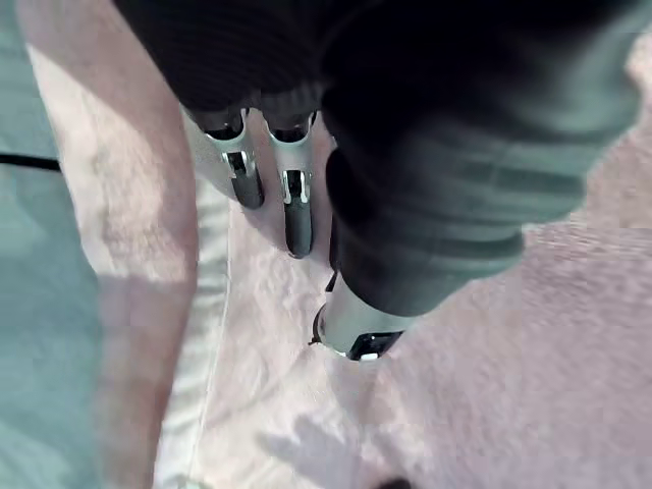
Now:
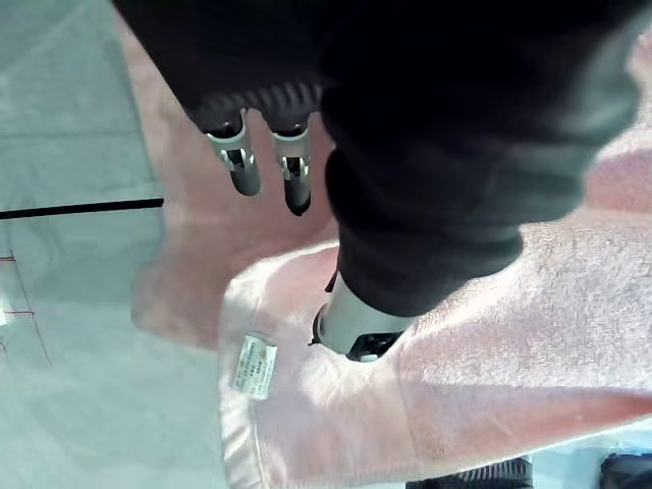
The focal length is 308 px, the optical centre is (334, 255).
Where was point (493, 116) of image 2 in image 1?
on the gripper
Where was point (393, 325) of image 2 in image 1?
on the gripper
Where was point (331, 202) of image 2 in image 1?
on the gripper
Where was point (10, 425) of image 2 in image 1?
out of view
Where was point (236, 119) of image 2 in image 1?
on the gripper
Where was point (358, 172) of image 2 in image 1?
on the gripper
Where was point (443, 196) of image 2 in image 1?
on the gripper
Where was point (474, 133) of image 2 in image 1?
on the gripper
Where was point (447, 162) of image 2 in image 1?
on the gripper
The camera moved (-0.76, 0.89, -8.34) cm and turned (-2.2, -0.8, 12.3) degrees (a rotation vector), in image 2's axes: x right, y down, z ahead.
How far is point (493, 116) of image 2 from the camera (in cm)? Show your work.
Same point in image 1: it moves with the camera, so can't triangulate
Depth by eye ≈ 4.8 cm
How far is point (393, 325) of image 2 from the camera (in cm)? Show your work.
Same point in image 1: it moves with the camera, so can't triangulate
Depth by eye ≈ 8.6 cm
